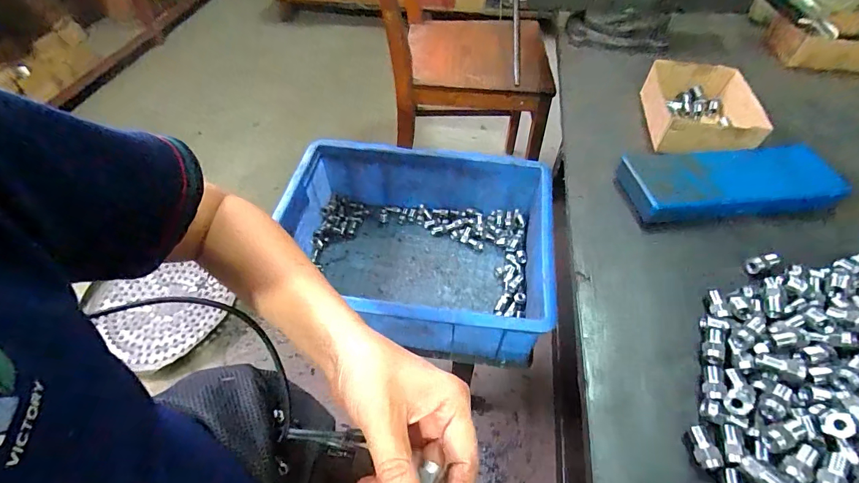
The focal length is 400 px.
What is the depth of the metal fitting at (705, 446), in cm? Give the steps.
Endpoints: (690, 427), (716, 469)
Physical span: about 3.7 cm
Span in the image = sqrt((716 - 690)^2 + (469 - 427)^2) = 49 px
Depth = focal length * physical span / span in the image = 400 * 3.7 / 49 = 30.2 cm
